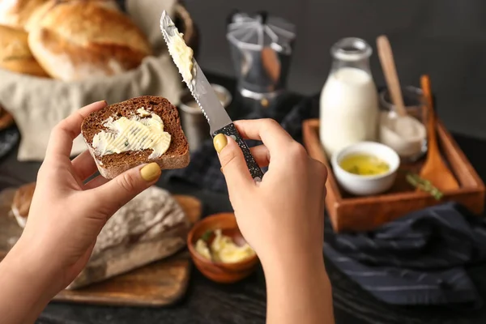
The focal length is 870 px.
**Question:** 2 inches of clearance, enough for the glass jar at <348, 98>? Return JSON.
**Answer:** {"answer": false}

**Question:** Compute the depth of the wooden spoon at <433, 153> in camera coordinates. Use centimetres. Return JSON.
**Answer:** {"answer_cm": 128.2}

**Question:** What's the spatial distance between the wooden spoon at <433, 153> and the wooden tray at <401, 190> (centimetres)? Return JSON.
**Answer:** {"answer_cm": 7.8}

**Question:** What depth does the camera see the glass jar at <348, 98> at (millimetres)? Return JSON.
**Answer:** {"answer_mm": 1273}

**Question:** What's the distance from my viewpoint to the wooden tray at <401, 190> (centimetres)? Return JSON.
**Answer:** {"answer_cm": 126.1}

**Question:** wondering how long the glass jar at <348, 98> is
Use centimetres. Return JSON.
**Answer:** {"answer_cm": 16.5}

